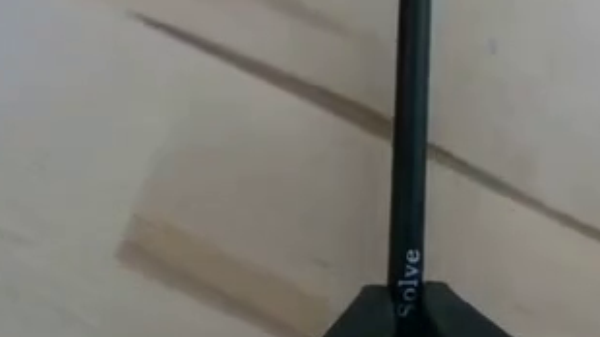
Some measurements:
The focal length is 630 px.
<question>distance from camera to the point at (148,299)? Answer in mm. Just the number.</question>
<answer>126</answer>
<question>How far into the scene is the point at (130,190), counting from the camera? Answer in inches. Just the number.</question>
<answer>5.0</answer>
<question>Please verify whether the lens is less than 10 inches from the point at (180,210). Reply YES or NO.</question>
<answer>YES.</answer>
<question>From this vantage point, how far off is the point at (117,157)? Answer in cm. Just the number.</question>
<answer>12.7</answer>
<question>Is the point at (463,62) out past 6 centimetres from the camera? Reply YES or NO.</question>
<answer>YES.</answer>
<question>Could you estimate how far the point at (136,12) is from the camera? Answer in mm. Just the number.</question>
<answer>125</answer>
